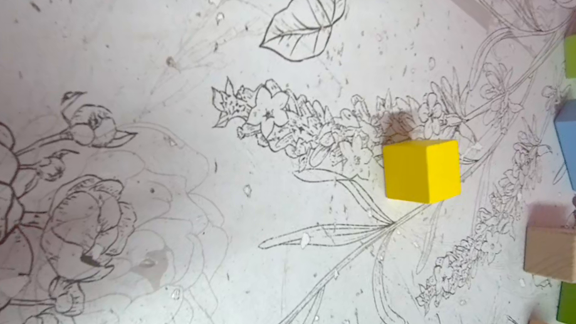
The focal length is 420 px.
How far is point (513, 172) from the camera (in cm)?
28.0
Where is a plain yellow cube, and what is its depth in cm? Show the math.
Location: (422, 168)
Opposite edges: (384, 174), (459, 169)
Span in pixels = √((459 − 384)² + (174 − 169)²) = 75 px
True span ≈ 3.4 cm
Distance from the camera = focal length × true span / span in pixels = 420 × 3.4 / 75 = 19.0 cm
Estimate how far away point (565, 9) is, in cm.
31.7
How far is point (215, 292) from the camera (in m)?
0.162
